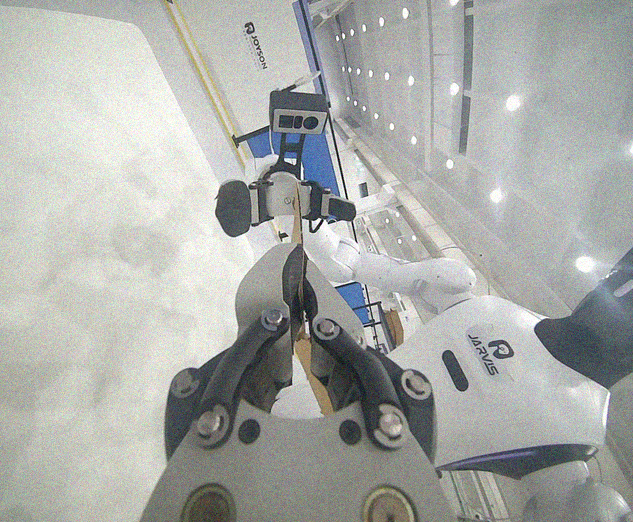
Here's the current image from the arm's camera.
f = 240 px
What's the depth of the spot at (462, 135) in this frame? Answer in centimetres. 453 cm
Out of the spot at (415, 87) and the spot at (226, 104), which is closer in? The spot at (226, 104)
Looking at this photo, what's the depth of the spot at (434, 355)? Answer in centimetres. 43 cm
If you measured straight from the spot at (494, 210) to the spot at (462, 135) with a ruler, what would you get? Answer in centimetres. 163 cm
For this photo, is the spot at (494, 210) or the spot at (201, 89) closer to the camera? The spot at (201, 89)
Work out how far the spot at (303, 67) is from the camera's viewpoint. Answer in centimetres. 229 cm
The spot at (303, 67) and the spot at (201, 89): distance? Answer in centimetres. 104 cm
